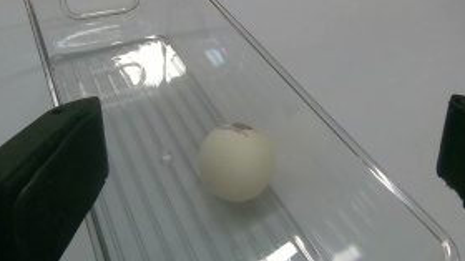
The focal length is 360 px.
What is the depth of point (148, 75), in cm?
27.1
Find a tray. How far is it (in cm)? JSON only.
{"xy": [146, 47], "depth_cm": 29.6}
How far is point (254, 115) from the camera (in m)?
0.251
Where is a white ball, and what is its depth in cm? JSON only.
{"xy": [236, 155], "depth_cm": 17.5}
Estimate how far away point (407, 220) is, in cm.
12.6
